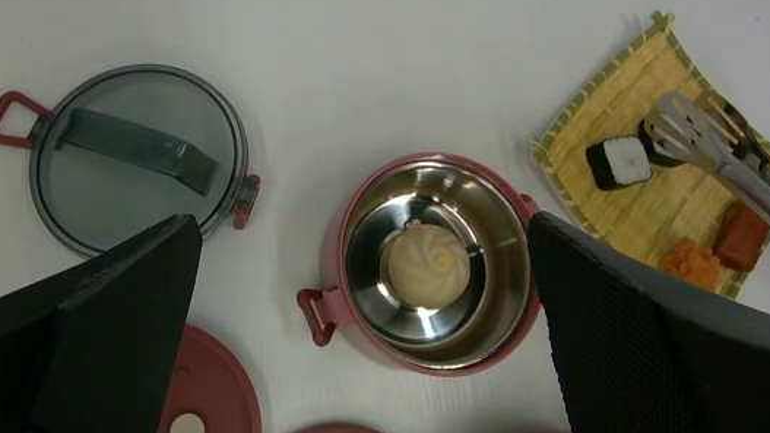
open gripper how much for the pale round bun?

~6.0 cm

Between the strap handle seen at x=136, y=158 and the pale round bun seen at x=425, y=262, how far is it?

~19.9 cm

